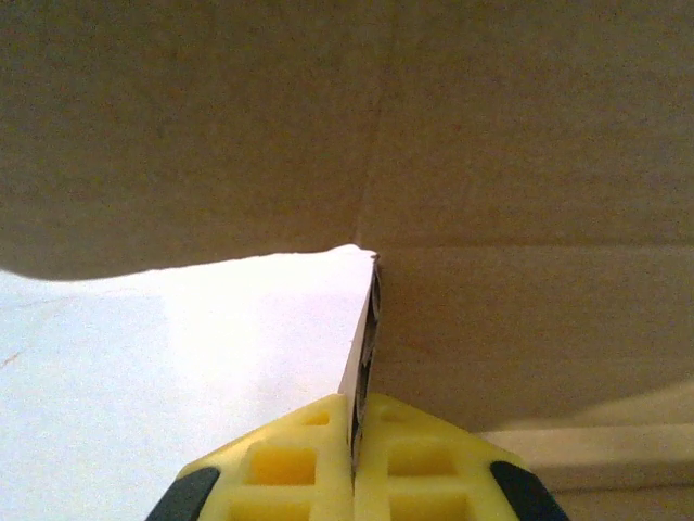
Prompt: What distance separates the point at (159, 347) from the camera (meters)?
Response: 0.311 m

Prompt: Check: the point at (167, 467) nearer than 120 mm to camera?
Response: no

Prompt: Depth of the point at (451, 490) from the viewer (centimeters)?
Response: 5.8 cm

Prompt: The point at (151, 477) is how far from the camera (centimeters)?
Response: 22.4 cm

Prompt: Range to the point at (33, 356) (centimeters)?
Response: 29.4 cm

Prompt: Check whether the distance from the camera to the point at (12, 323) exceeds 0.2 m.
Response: yes

